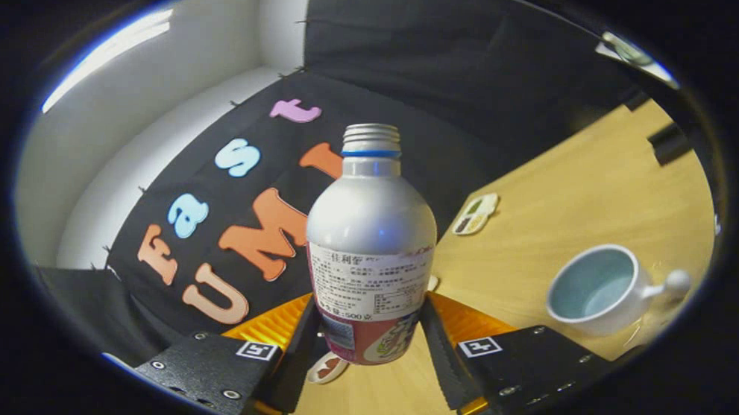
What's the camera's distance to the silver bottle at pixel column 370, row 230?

9 cm

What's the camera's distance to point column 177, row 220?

78 cm

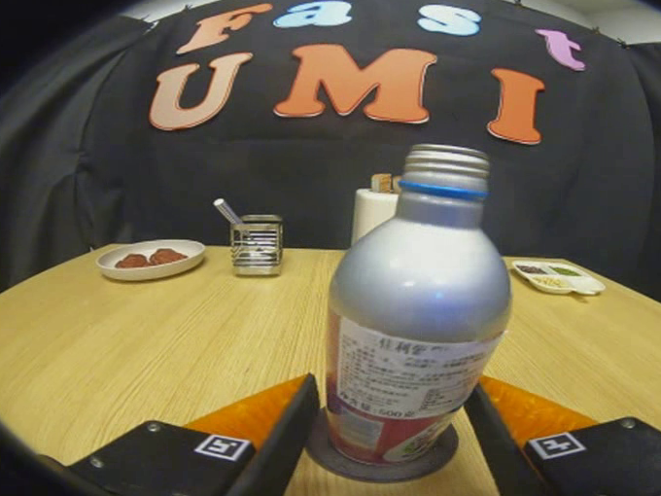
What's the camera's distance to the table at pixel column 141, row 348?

25 cm

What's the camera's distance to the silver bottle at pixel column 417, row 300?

9 cm

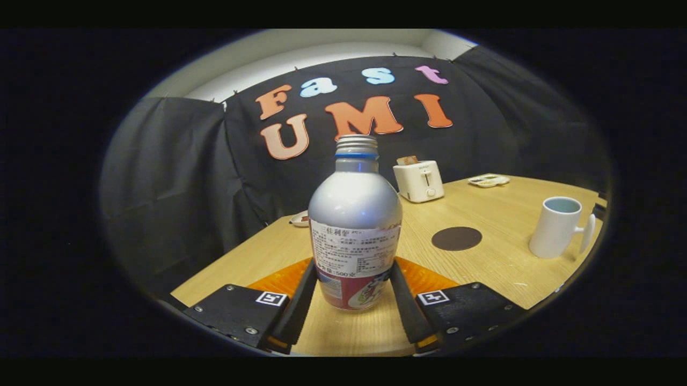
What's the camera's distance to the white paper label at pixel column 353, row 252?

10 cm

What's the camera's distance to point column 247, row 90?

84 cm

